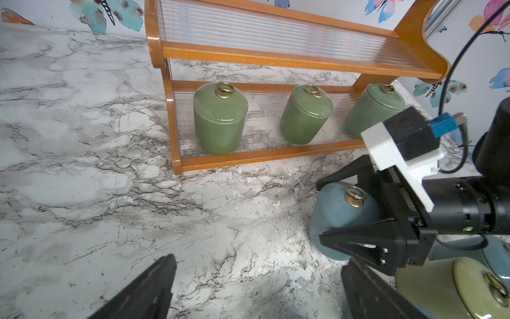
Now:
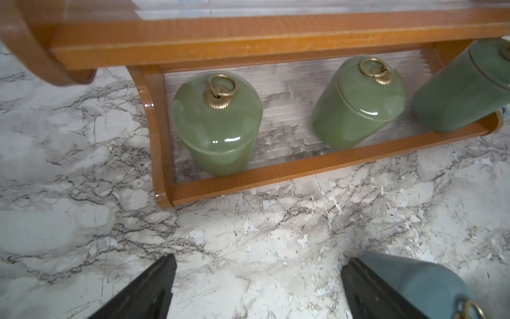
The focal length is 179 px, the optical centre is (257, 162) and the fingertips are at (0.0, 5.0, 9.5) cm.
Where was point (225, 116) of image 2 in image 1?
[225, 106]
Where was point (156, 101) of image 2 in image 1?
[173, 100]
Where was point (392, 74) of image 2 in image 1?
[322, 92]
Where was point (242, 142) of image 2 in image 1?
[234, 120]
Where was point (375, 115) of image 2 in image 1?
[318, 115]
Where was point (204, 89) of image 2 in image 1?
[214, 88]
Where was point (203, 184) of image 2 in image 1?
[205, 158]
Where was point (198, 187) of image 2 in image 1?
[201, 159]
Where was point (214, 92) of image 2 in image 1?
[221, 88]
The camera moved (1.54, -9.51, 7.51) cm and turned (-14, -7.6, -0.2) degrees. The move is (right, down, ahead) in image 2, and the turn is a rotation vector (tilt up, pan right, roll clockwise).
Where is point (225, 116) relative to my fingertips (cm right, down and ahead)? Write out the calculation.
Match in image 1: (225, 106)
Lens distortion: small
With the camera's turn undone = (225, 106) rotated by (14, 7.6, 0.2) degrees = (247, 54)
Shift in y = 54 − 116 = -62 px
Pixels from centre = 54 − 162 = -108 px
Depth = (focal length × move down − pixels from centre × move ahead) / shift = (179 × (-9.51) − (-108) × 7.51) / (-62) = (-1702.29 − (-811.08)) / (-62) = -891.21 / (-62) = 14.4 cm
Right of the camera ≈ -2.5 cm
Down from the camera ≈ -3.4 cm
From the fingertips = (right, down, depth) − fingertips = (-2.5, -3.4, 14.4) − (0.0, 5.0, 9.5) = (-2.5, -8.4, 4.9) cm
Would closing now pinch that exact spot? no
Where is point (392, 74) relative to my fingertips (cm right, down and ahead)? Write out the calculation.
Match in image 1: (322, 92)
Lens distortion: small, but non-square pixels can throw off triangulation
Depth ≈ 17.3 cm
Right of the camera ≈ 13.1 cm
Down from the camera ≈ -8.0 cm
From the fingertips = (right, down, depth) − fingertips = (13.1, -8.0, 17.3) − (0.0, 5.0, 9.5) = (13.1, -13.0, 7.8) cm
Would closing now pinch that exact spot? no
